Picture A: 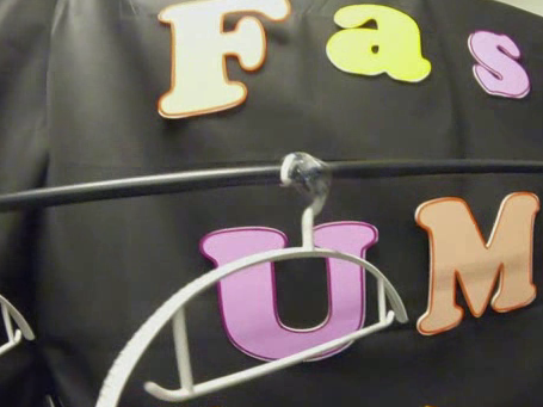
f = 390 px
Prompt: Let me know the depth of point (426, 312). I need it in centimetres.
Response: 63.5 centimetres from the camera.

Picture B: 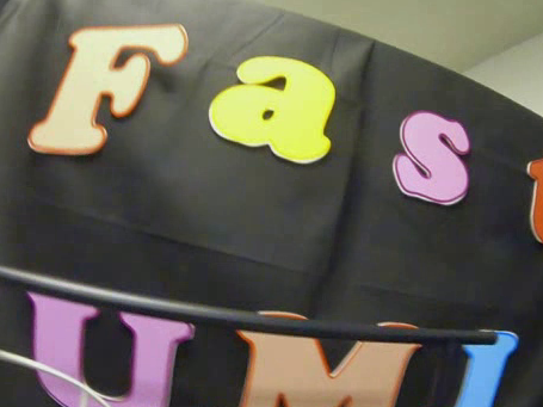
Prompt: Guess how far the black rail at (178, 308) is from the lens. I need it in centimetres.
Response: That's 25.3 centimetres.

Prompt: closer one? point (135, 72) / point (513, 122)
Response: That's point (135, 72).

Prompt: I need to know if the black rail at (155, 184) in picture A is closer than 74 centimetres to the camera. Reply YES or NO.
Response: YES.

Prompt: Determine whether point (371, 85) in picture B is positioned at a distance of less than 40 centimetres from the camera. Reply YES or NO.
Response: NO.

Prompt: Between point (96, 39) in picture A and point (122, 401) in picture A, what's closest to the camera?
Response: Point (122, 401) in picture A is nearer the lens.

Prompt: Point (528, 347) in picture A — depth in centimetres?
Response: Somewhere near 65.3 centimetres.

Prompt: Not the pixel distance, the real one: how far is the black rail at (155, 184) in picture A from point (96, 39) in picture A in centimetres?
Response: My estimate is 61.6 centimetres.

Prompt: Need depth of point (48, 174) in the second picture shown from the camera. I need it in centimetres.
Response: About 58.8 centimetres.

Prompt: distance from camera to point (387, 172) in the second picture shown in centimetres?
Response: The depth is 68.2 centimetres.

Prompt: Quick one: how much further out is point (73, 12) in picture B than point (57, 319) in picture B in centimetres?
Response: About 13.3 centimetres further away.

